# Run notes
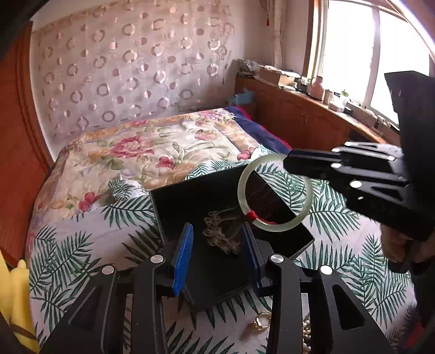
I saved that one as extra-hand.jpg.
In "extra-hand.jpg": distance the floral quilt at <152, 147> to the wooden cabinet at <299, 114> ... 124 cm.
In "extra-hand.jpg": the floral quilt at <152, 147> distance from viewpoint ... 90 cm.
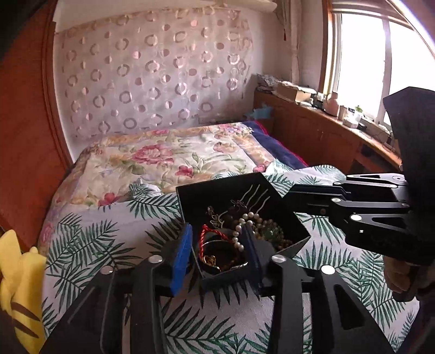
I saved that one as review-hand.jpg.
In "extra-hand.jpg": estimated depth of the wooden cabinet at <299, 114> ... 127 cm.
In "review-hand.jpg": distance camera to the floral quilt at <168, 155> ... 96 cm.
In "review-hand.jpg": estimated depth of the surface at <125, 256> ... 19 cm.
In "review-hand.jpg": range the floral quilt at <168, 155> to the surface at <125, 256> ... 83 cm.
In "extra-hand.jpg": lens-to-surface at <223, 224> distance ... 23 cm.
